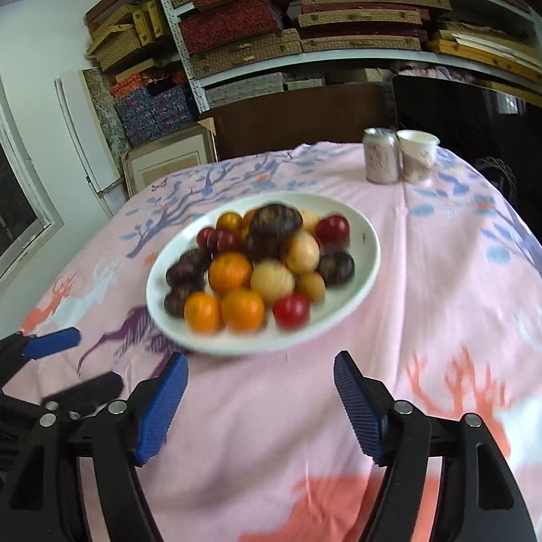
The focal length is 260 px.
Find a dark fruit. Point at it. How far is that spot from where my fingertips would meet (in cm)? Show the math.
Where the fingertips would meet: pixel (264, 360), depth ≈ 12.9 cm
Dark fruit: pixel (336, 266), depth ≈ 23.6 cm
Ahead = object depth - fingertip depth = 23.6 - 12.9 = 10.7 cm
Right of the fingertips ≈ 6.8 cm
Down from the fingertips ≈ -5.7 cm
Distance = √(ahead² + right² + down²) = √(10.7² + 6.8² + (-5.7)²) = 13.9 cm
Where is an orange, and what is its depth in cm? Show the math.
Pixel: (242, 306)
Opposite edges: (243, 288), (243, 331)
Apparent size = 331 - 288 = 43 px
Actual size ≈ 3.7 cm
Distance = focal length · actual size / apparent size = 260 · 3.7 / 43 = 22.4 cm
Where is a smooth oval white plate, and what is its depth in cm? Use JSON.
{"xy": [235, 347], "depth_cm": 19.3}
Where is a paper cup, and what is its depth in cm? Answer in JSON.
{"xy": [416, 146], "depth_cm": 31.2}
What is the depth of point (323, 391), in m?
0.184
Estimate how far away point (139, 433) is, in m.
0.064
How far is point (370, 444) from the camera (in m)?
0.069
